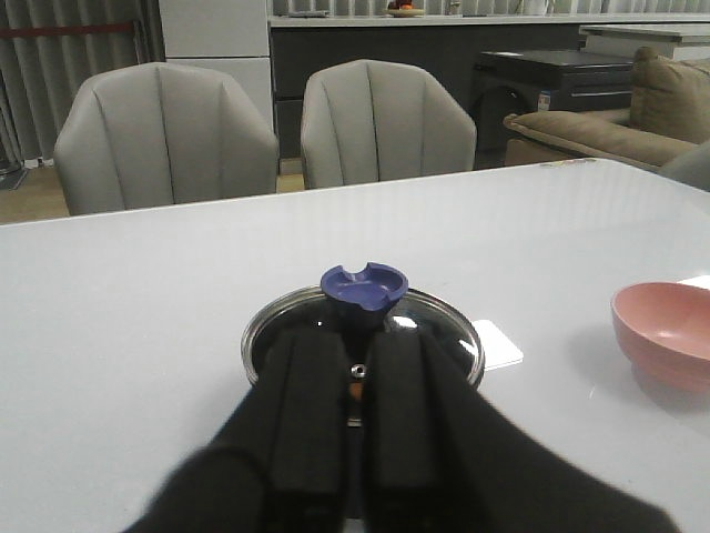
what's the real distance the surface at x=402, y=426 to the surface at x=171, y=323 529 mm
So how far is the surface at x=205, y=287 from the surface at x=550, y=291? 404 mm
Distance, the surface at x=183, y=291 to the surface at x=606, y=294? 488 mm
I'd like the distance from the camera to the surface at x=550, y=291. 634 mm
